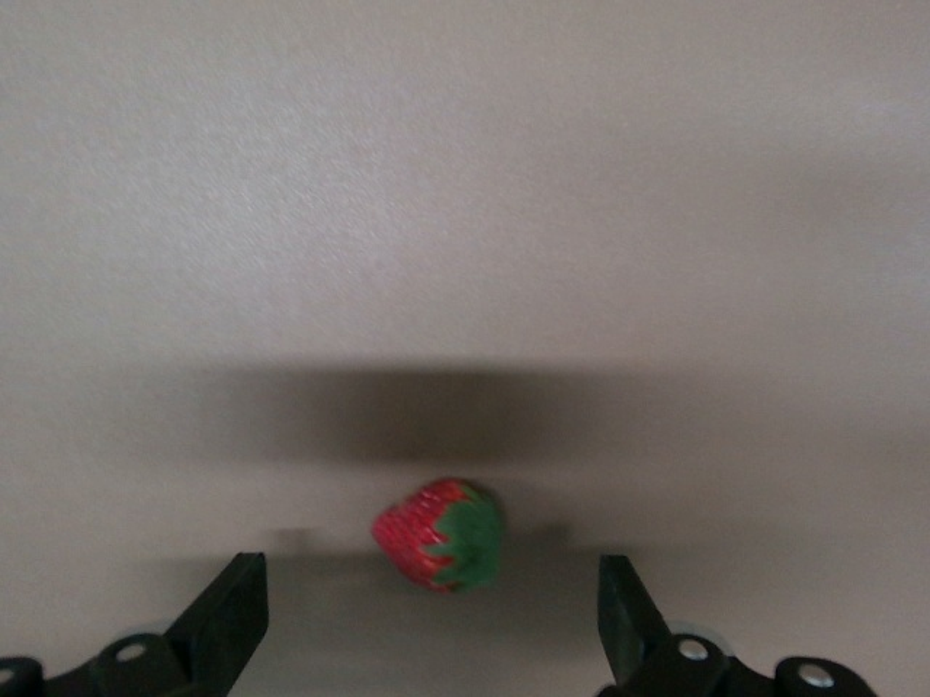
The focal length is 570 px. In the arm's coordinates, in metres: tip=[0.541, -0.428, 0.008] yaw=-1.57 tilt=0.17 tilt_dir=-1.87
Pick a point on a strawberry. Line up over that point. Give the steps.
Strawberry: at (441, 536)
Spot straight below the gripper: (434, 567)
Gap right in the image ≈ 0.003 m
Gap up in the image ≈ 0.010 m
Image right, in the arm's axes = (cos(yaw), sin(yaw)) = (cos(-1.57), sin(-1.57)) = (0.001, -1.000)
Image up, in the arm's axes = (-sin(yaw), cos(yaw)) = (1.000, 0.001)
Move = gap right * image right + gap up * image up = 0.003 * (0.001, -1.000) + 0.010 * (1.000, 0.001) = (0.010, -0.003) m
New position = tip + move = (0.541, -0.428) + (0.010, -0.003) = (0.551, -0.431) m
Distance to move = sqrt(0.010^2 + (-0.003)^2) = 0.010 m
Lined up before moving (within 0.02 m)? 0.010 < 0.02, so yes
